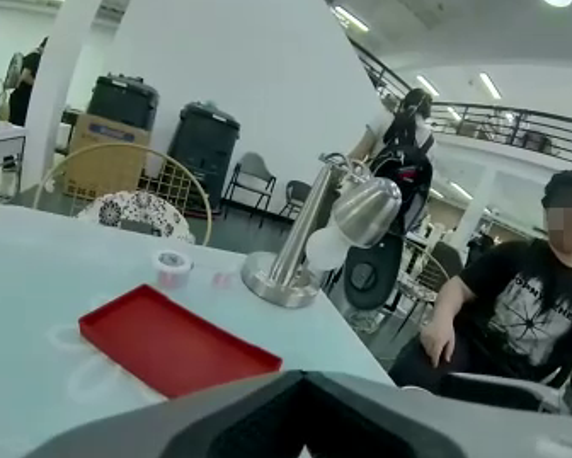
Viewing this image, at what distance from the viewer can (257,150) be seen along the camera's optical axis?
3.084m

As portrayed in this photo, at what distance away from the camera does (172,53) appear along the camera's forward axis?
7.872ft

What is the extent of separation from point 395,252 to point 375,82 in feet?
16.432

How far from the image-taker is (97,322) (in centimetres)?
22.7

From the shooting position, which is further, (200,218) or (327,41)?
(327,41)

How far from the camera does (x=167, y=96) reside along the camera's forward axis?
99.50 inches

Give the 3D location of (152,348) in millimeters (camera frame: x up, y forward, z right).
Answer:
(-121, 234, -138)

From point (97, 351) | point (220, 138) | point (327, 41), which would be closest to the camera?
point (97, 351)

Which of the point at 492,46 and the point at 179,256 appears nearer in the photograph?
the point at 179,256

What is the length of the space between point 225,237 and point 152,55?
2129 mm

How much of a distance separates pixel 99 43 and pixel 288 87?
319.4cm

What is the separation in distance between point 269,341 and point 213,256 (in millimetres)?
212

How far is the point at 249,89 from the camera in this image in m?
2.816

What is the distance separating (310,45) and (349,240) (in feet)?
11.557

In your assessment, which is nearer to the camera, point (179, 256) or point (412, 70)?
point (179, 256)

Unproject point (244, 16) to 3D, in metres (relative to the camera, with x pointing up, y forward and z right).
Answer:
(2.446, 2.498, -0.498)

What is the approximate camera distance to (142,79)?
7.482ft

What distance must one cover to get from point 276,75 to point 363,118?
138.5cm

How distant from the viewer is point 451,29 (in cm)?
416.6

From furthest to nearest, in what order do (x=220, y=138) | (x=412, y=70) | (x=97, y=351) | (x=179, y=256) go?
(x=412, y=70) > (x=220, y=138) > (x=179, y=256) > (x=97, y=351)

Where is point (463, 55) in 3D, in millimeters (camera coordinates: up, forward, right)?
(3623, 4066, 3564)

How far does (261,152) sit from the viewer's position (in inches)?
122.49

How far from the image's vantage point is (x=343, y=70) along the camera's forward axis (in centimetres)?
313.1
